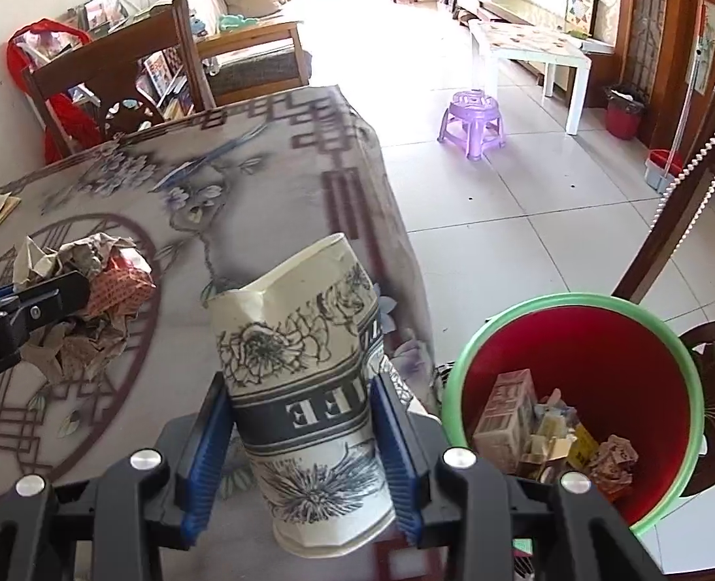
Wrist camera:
Operator: For this image, is the surface at (257, 516) less than 0.46 meters away from the camera?
Robot: yes
Operator: For this image, is the surface at (351, 182) less than 0.7 meters away from the camera?
Robot: yes
Operator: For this image, is the surface at (621, 244) less than 2.9 meters away from the camera?
Robot: yes
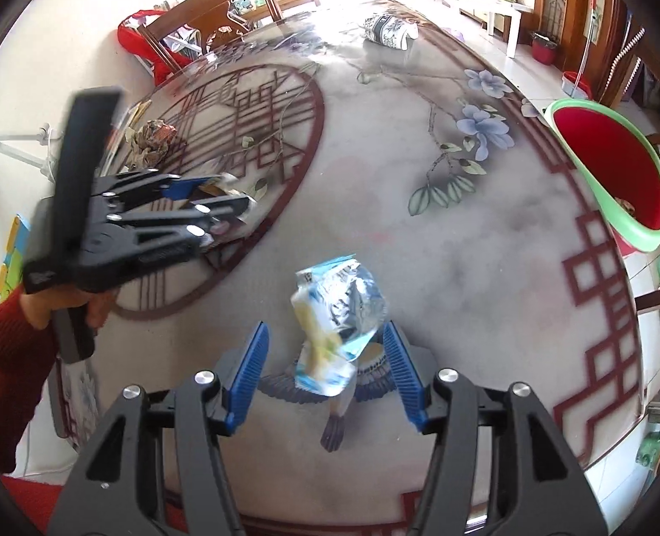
Operator: For this image, is the surface at (269, 251) less than 0.3 meters away from the camera?
Robot: yes
Operator: For this image, is the surface at (515, 236) less than 0.074 meters away from the camera?
Robot: no
Operator: For this image, is the surface at (472, 362) less than 0.08 meters away from the camera?
Robot: no
